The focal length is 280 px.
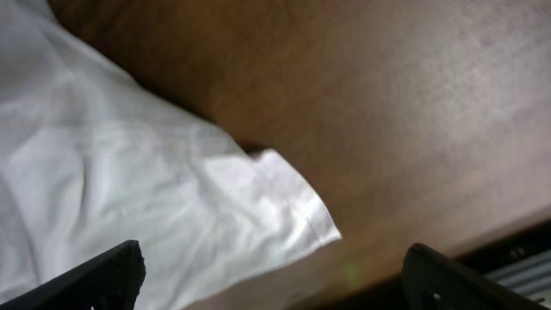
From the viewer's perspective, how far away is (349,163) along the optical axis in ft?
0.667

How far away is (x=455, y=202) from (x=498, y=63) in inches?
4.36

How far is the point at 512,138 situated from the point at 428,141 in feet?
0.196

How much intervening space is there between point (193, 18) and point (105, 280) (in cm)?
13.4

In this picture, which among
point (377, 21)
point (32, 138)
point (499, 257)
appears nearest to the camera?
point (377, 21)

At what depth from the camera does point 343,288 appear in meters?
0.280

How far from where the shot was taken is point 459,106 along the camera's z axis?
18.2 cm

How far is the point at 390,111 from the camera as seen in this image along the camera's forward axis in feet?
0.600

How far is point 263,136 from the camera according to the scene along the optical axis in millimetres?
191

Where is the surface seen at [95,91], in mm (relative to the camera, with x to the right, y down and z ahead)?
(-111, -39, 172)

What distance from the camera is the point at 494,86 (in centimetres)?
17.5

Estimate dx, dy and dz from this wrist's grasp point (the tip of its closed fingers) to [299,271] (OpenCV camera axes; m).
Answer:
(0.025, 0.078, 0.171)

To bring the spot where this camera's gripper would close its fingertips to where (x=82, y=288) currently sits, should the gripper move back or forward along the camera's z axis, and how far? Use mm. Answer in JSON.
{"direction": "back", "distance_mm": 29}

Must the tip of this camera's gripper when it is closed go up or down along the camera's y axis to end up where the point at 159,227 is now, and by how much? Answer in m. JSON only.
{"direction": "down", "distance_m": 0.027}

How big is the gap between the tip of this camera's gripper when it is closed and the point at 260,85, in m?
0.110

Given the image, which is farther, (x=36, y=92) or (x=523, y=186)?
(x=523, y=186)

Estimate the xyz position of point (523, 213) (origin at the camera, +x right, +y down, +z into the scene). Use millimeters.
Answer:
(209, 49, 231)

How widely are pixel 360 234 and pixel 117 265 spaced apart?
0.204 m

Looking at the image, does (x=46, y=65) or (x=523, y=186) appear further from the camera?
(x=523, y=186)

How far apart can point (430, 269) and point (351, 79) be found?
121mm

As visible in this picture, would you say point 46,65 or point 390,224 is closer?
point 46,65

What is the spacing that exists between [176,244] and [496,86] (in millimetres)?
265

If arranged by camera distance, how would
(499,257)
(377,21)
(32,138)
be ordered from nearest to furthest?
1. (377,21)
2. (32,138)
3. (499,257)

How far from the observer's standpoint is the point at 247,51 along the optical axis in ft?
0.533

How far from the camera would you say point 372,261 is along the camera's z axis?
0.260 m

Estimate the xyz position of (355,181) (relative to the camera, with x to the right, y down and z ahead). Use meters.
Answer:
(0.062, 0.021, 0.212)

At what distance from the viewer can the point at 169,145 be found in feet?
0.631
